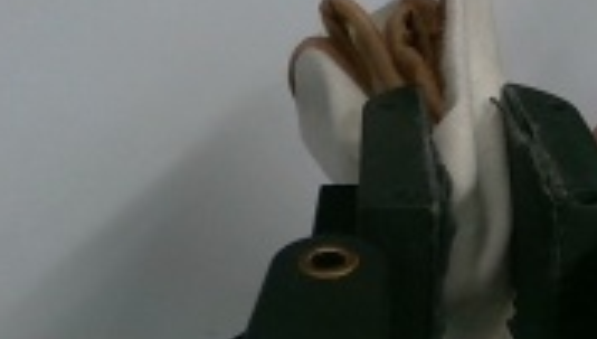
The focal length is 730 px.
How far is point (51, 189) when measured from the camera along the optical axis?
24.4 cm

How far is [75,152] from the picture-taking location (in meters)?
0.252

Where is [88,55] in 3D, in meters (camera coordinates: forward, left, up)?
(0.276, 0.075, 0.042)

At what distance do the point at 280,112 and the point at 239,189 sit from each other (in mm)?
36

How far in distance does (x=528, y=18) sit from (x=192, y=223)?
0.178m

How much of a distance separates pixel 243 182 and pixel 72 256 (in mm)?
57

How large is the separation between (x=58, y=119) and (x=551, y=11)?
214mm

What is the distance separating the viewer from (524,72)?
0.978 feet

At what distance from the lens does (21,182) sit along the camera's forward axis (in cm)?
24.4

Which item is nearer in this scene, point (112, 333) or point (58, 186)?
point (112, 333)

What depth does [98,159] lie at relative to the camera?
0.826ft

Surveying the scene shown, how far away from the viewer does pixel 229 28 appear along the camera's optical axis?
0.955 ft

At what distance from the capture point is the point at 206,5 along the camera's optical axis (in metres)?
0.297

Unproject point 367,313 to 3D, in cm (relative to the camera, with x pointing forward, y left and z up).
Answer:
(6.2, -0.6, -1.2)

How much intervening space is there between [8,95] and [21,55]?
0.019m

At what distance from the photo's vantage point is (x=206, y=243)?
238 mm

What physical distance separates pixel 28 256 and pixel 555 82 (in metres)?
0.208

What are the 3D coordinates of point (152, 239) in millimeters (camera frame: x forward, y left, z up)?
(237, 44, -21)

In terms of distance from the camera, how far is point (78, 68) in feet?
0.891
